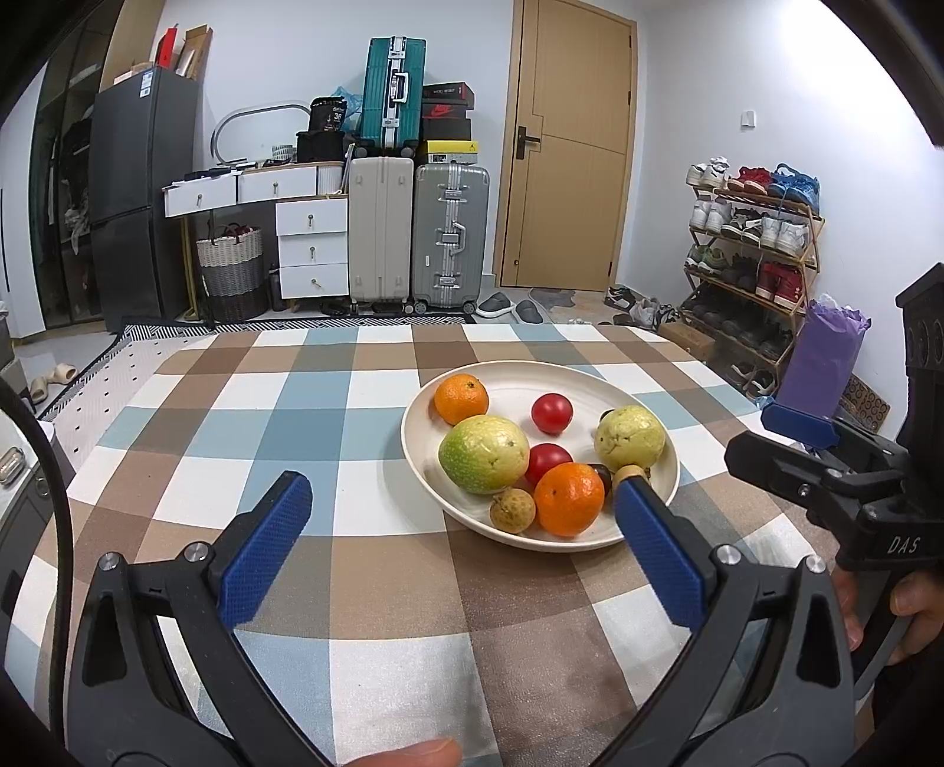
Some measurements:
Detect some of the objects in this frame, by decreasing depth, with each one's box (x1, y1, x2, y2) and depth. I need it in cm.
gray suitcase: [411, 163, 489, 314]; 166.2 cm
gray suitcase: [348, 158, 414, 313]; 158.2 cm
woven laundry basket: [197, 225, 268, 322]; 156.3 cm
teal suitcase: [360, 37, 426, 156]; 146.7 cm
white oval plate: [401, 360, 680, 553]; 32.2 cm
red tomato: [531, 393, 573, 436]; 26.3 cm
orange fruit: [434, 374, 489, 425]; 26.0 cm
red tomato: [525, 443, 573, 486]; 21.3 cm
orange fruit: [533, 463, 605, 537]; 17.4 cm

